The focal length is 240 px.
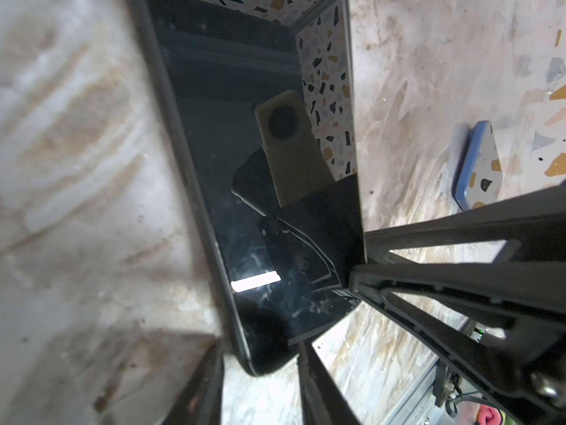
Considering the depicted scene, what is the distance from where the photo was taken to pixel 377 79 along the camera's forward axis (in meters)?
0.136

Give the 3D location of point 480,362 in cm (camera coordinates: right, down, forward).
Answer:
(7.9, 5.7, 10.3)

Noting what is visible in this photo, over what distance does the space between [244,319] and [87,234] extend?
59 millimetres

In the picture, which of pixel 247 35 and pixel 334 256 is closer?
pixel 247 35

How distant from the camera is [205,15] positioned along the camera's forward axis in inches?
2.77

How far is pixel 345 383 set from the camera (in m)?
0.165

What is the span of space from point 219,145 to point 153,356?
0.229 ft

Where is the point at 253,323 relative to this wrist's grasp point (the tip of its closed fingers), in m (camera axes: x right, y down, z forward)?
(-0.002, -0.013, 0.001)

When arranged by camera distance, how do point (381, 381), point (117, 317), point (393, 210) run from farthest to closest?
point (381, 381) > point (393, 210) > point (117, 317)

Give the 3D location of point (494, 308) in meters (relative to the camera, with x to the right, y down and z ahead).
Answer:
(0.070, 0.030, 0.086)

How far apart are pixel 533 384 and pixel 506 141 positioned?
0.347 metres

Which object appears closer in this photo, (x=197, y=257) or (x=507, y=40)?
(x=197, y=257)

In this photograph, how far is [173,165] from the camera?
0.236ft

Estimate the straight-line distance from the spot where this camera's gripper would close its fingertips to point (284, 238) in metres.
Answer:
0.046

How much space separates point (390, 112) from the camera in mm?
150

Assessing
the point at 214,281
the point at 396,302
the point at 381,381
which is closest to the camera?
the point at 214,281

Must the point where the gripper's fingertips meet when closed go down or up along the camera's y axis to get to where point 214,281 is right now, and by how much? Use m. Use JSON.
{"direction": "up", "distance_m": 0.031}

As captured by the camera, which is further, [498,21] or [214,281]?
[498,21]

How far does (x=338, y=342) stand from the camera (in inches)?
5.93

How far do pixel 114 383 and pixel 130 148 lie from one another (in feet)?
0.222

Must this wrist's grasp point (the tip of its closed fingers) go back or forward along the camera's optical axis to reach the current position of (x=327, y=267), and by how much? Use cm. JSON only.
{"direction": "forward", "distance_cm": 2.1}

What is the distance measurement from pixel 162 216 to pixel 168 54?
0.142ft

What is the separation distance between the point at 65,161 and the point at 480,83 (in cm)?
31.4

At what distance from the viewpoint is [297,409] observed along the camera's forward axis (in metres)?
0.133

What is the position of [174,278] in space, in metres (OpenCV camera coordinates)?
(-0.037, 0.021, 0.076)

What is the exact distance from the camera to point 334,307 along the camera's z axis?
0.119 metres

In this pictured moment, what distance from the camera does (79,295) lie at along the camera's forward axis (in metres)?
0.059
